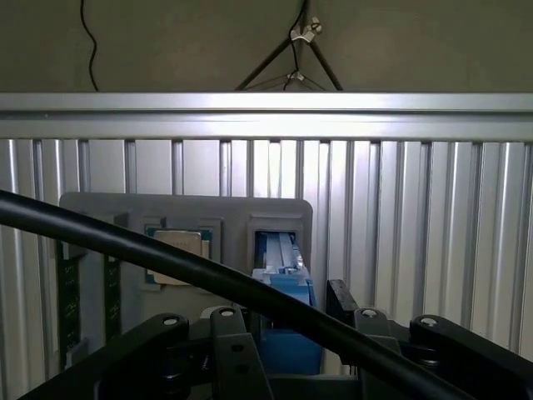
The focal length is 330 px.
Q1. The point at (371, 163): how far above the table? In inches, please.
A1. Its height is 0.0 in.

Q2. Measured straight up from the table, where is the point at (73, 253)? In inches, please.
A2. It's 1.1 in up.

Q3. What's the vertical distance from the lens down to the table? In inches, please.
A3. The camera is at 10.5 in.

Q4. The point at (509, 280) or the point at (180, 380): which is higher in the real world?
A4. It's the point at (180, 380).

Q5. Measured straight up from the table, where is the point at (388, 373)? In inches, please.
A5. It's 7.7 in up.

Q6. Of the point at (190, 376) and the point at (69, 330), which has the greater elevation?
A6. The point at (190, 376) is higher.

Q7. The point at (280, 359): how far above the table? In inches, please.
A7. Its height is 6.5 in.

